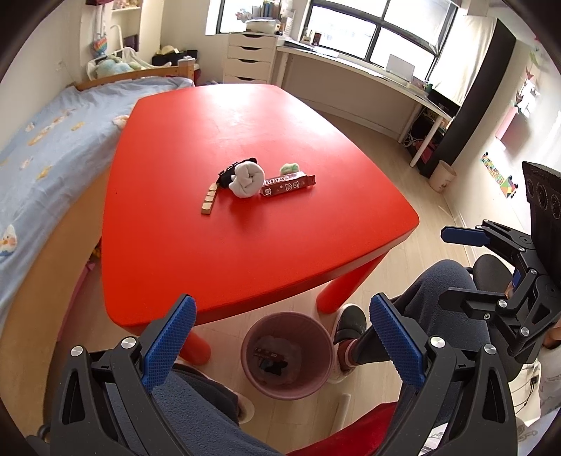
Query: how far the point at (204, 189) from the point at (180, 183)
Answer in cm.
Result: Somewhere around 4.3 centimeters.
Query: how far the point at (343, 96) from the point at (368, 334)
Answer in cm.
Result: Somewhere around 201.7 centimeters.
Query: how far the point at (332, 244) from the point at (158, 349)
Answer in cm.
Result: Somewhere around 24.1 centimeters.
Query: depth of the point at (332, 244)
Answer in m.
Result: About 0.276 meters from the camera.
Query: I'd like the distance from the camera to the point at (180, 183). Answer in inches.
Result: 11.4 inches, roughly.
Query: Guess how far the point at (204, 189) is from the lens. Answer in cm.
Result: 29.2 centimeters or so.
